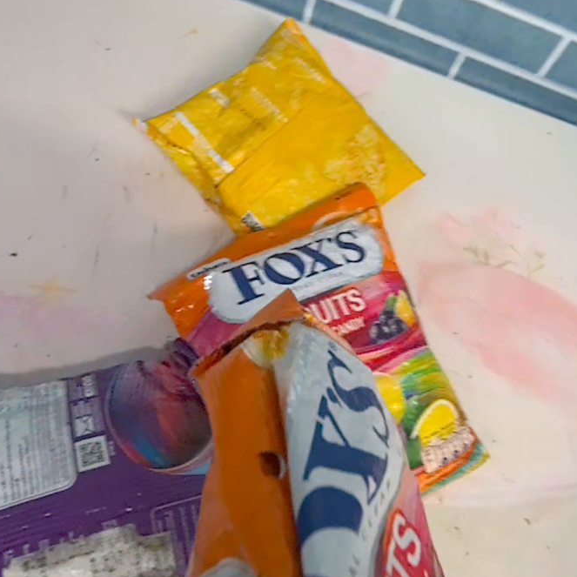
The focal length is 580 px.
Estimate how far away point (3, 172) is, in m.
0.32
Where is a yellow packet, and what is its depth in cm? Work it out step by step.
Location: (271, 140)
Opposite edges: (213, 206), (348, 92)
Size in the image = √((348 - 213)² + (206 - 92)²) = 177 px
Real size ≈ 10.3 cm
Distance from the camera = focal length · real size / size in the image = 580 · 10.3 / 177 = 33.8 cm
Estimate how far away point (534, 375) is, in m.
0.36
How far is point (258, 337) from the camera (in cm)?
11.3
